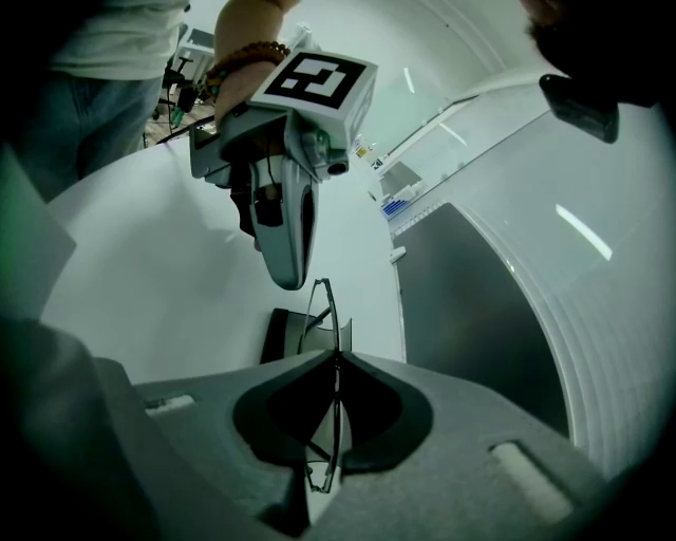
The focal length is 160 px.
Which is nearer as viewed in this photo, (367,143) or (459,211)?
(459,211)

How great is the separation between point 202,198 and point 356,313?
300mm

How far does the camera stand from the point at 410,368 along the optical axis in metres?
0.07

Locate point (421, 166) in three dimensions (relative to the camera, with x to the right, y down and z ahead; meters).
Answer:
(0.506, -0.646, 0.820)

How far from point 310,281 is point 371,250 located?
24.7 centimetres

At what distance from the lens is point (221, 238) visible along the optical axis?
0.17 meters

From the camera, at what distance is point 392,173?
3.570ft

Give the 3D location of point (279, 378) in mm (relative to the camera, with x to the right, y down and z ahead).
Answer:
(-27, 49, 62)

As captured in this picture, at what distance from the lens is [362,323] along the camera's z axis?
270mm

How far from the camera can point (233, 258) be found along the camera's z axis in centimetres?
17.2

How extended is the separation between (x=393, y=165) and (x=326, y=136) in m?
1.48

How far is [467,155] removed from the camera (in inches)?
20.49

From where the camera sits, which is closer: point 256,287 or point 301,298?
point 256,287

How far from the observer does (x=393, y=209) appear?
2.314 feet

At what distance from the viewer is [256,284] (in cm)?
17.7

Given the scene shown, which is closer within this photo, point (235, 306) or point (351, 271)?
point (235, 306)

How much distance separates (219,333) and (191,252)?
0.308 feet
